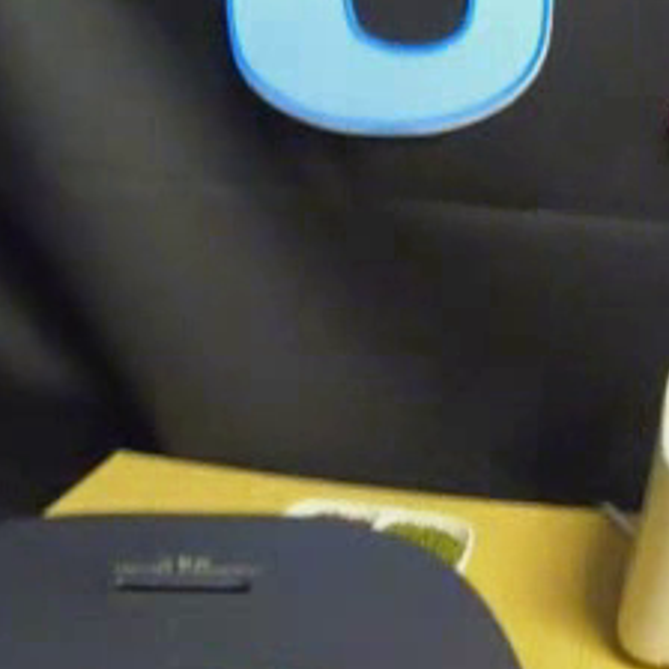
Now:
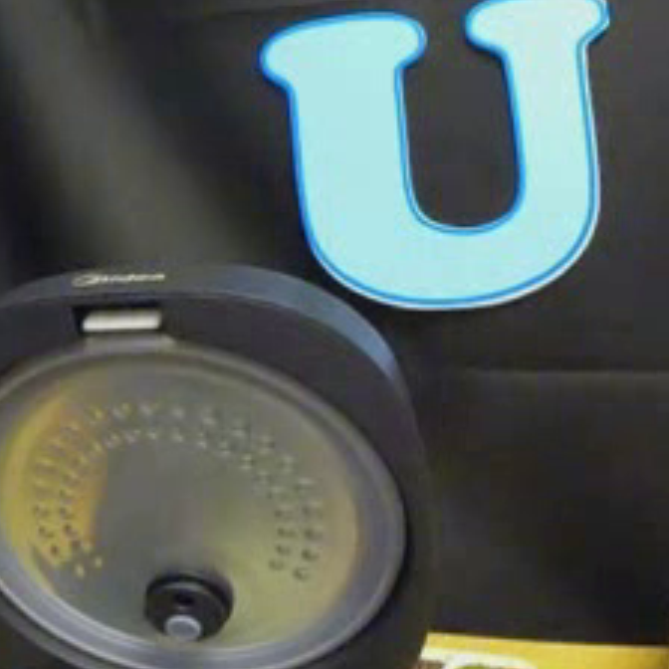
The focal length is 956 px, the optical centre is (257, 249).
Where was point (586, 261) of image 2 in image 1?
[530, 96]
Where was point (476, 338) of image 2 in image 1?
[405, 167]
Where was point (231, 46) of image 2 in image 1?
out of view
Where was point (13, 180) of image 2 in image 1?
out of view
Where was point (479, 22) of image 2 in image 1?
out of view
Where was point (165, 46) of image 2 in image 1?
out of view
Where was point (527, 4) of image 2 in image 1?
out of view
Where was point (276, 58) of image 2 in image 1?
out of view
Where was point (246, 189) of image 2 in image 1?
out of view
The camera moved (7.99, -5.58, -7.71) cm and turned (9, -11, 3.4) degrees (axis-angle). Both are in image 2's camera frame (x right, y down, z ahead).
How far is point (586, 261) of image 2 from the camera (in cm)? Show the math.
Match in image 1: (530, 96)
Lens distortion: too large to triangulate
Depth by eye ≈ 81.7 cm
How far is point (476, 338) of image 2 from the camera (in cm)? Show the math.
Match in image 1: (405, 167)
Lens distortion: too large to triangulate
Depth by eye ≈ 85.5 cm
